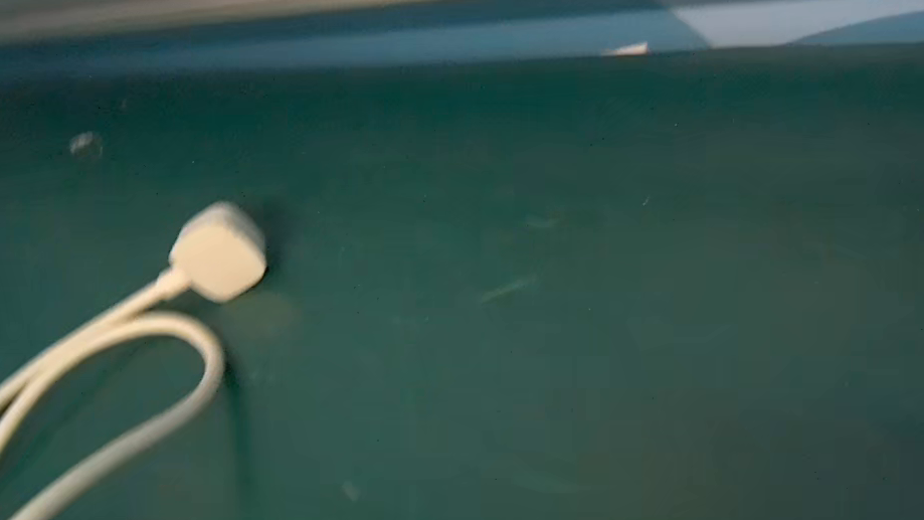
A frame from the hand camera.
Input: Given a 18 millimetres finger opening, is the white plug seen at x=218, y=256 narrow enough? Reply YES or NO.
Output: NO
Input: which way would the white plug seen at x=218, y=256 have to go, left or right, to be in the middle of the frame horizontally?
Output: Right
